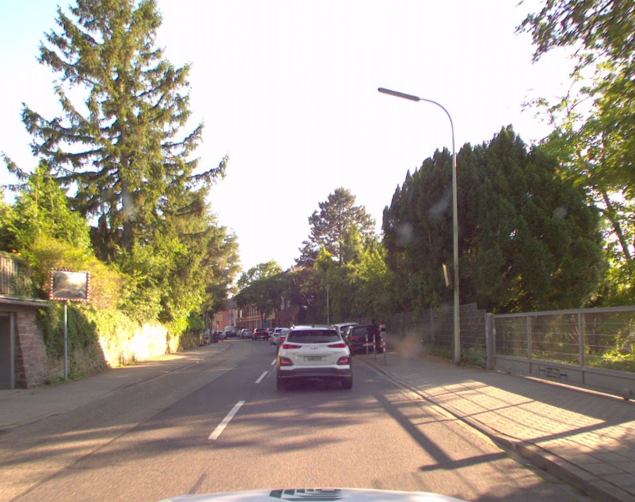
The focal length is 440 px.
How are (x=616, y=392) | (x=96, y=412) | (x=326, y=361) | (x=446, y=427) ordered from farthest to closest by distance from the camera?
1. (x=326, y=361)
2. (x=96, y=412)
3. (x=616, y=392)
4. (x=446, y=427)

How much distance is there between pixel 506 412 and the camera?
684 cm

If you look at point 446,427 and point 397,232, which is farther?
point 397,232

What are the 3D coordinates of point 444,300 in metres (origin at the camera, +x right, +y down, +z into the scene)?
(4.92, 1.94, 17.18)

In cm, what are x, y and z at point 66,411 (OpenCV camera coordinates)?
(-528, 329, 856)

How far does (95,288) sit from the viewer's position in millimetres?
15909

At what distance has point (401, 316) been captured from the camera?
877 inches

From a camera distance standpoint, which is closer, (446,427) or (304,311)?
(446,427)

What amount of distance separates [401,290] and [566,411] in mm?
15053

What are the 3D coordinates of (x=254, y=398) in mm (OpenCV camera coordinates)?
(-1356, 3097, 8905)

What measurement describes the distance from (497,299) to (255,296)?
2292 inches

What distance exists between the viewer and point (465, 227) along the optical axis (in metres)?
17.2

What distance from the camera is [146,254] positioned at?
820 inches

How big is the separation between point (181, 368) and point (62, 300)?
599 centimetres

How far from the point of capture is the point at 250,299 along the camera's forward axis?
7043 centimetres

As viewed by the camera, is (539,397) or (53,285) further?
(53,285)

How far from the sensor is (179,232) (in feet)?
88.8

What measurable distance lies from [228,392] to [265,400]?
1.67 metres

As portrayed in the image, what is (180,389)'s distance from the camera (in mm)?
10807

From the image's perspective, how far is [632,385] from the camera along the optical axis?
708cm

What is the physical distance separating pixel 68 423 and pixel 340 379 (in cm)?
566

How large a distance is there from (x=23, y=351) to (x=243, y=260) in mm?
44025

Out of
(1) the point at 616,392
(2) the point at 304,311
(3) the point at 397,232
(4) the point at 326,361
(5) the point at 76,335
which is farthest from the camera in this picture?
(2) the point at 304,311
